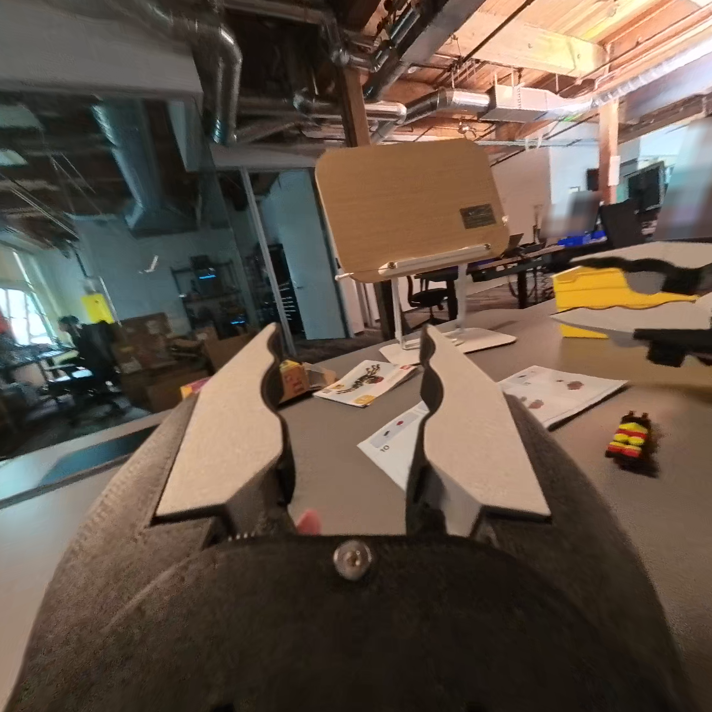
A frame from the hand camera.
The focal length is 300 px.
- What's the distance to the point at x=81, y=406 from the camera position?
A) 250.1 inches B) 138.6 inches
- B) 138.6 inches
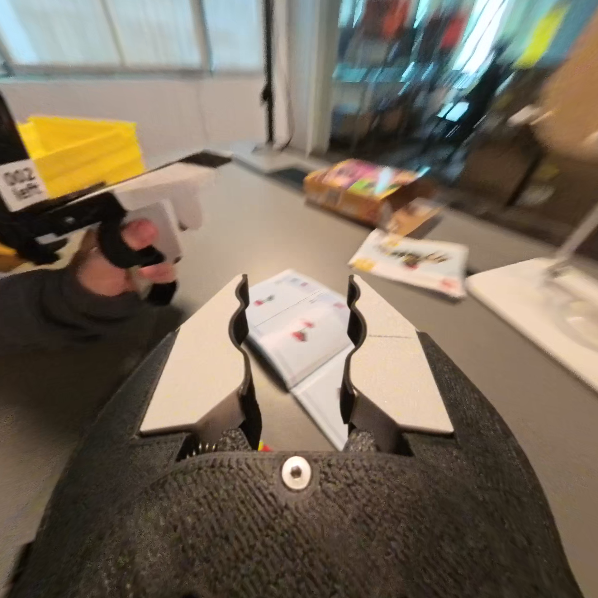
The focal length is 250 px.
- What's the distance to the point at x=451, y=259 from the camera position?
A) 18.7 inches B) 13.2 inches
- B) 13.2 inches
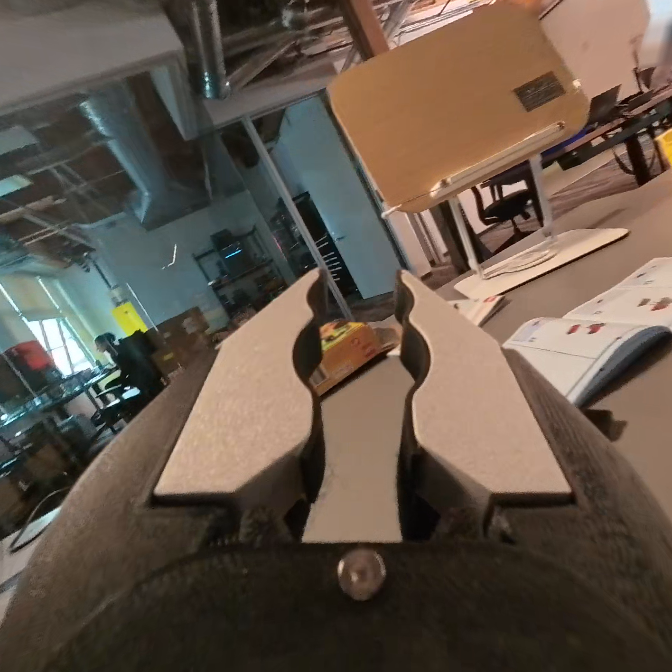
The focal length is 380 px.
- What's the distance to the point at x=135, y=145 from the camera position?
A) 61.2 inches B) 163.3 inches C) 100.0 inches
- B) 163.3 inches
